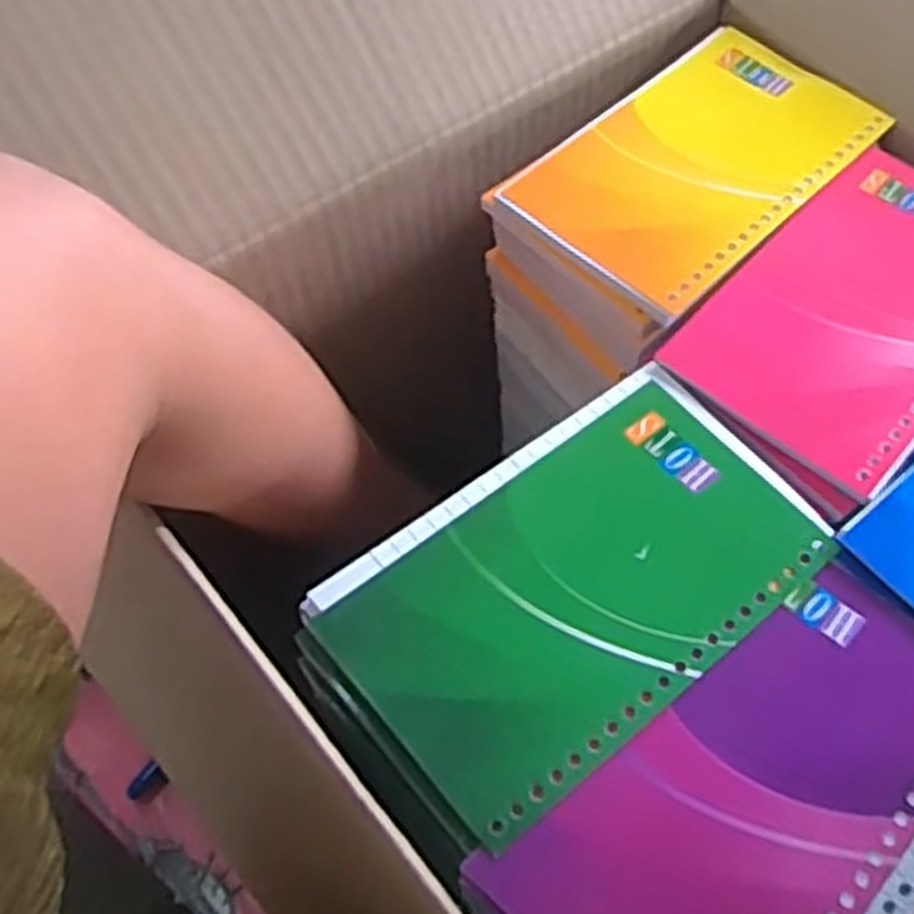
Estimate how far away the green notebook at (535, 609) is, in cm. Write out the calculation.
Endpoints: (387, 735), (736, 438)
Actual size ≈ 12.8 cm
Apparent size = √((736 - 387)² + (735 - 438)²) = 458 px
Focal length ≈ 980 px
Distance from the camera = focal length × actual size / apparent size = 980 × 12.8 / 458 = 27.4 cm
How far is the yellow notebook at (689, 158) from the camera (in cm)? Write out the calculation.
Endpoints: (484, 206), (891, 118)
Actual size ≈ 15.2 cm
Apparent size = √((891 - 484)² + (206 - 118)²) = 416 px
Distance from the camera = focal length × actual size / apparent size = 980 × 15.2 / 416 = 35.8 cm
